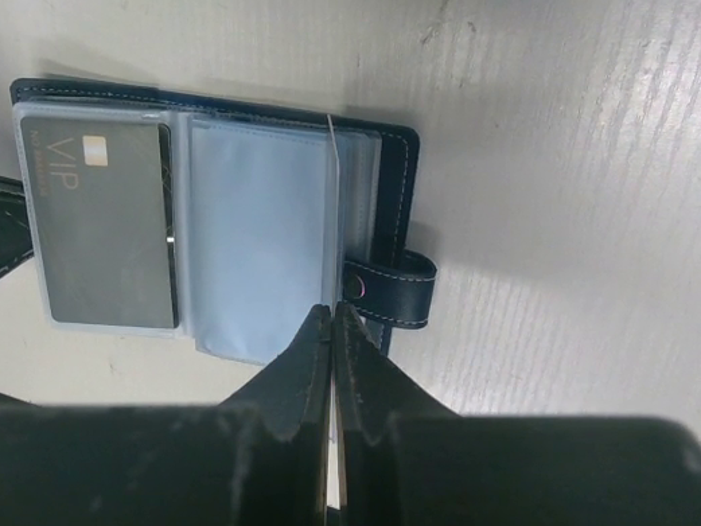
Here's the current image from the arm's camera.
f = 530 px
Prompt: camera distance: the point at <506, 445> less than the point at <629, 217>? Return a boolean.
Response: True

Prompt: What's the distance from my viewpoint to the point at <53, 205> (cm)? Leave out the unit.
Response: 19.8

Prompt: What's the camera's distance to the point at <384, 273> (cm)? Leave out the unit.
Response: 17.7

Prompt: How far is the point at <666, 377> from where the picture was taken (cm)? Leave out the unit.
Response: 17.7

Prompt: Please tell me the depth of the point at <546, 310> as seen from the camera. Use cm. Leave out the unit.
Response: 18.0

Prompt: Tell me how far into the scene the point at <320, 281> sits, measured from the camera. Use cm. Leave out the unit.
Response: 18.2

Prompt: distance from the point at <506, 445> to the point at <546, 310> (cm)? Leave out the unit.
Response: 15.8

